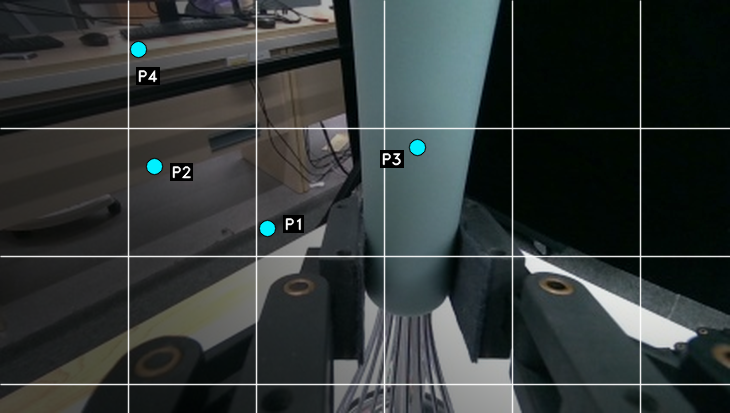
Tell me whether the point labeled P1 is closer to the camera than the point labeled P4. no
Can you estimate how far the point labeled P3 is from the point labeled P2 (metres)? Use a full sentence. A string stretched from the point labeled P2 to the point labeled P3 would measure 1.455 metres.
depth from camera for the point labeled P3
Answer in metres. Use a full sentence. The point labeled P3 is at a depth of 0.073 metres.
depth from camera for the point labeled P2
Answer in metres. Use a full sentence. The range from the camera to the point labeled P2 is 1.312 metres.
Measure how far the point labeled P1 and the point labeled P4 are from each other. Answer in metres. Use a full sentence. The vector from the point labeled P1 to the point labeled P4 has a length of 0.798 metres.
